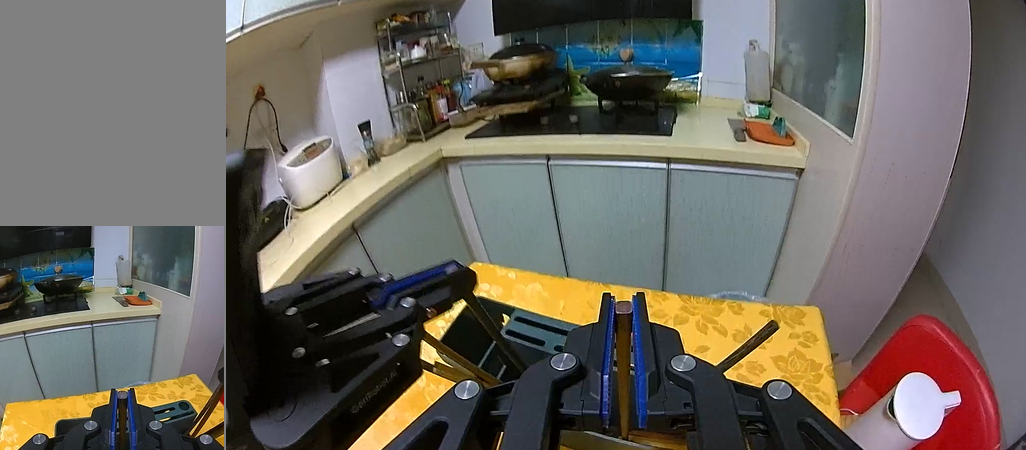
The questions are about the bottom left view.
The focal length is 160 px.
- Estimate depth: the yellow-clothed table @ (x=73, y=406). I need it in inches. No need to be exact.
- Looks like 17 inches.
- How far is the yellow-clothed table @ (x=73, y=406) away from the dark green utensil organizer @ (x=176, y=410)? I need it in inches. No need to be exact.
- 12 inches or so.
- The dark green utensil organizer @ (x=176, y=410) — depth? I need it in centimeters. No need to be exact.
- Looks like 22 centimeters.
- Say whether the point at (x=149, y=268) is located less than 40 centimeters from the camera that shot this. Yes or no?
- No.
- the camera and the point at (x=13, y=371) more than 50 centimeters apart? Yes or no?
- Yes.
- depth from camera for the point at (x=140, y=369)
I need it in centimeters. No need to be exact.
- Somewhere near 108 centimeters.
